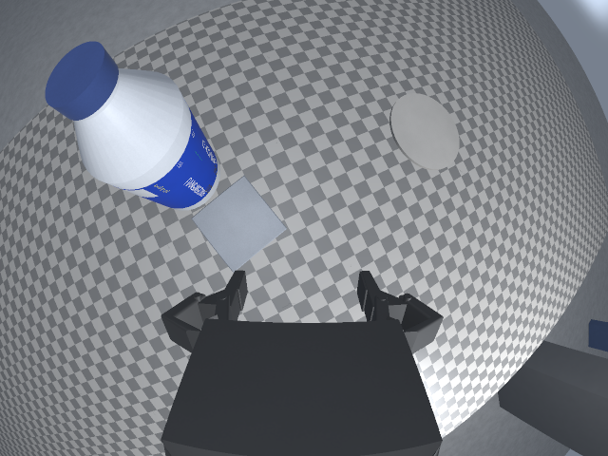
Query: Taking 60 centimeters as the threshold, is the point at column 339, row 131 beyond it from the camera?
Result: no
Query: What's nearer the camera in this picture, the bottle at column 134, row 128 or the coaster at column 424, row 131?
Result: bottle
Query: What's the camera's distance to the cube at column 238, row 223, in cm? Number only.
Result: 18.0
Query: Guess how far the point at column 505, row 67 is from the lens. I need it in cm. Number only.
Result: 29.6
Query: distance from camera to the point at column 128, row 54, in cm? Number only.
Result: 21.9
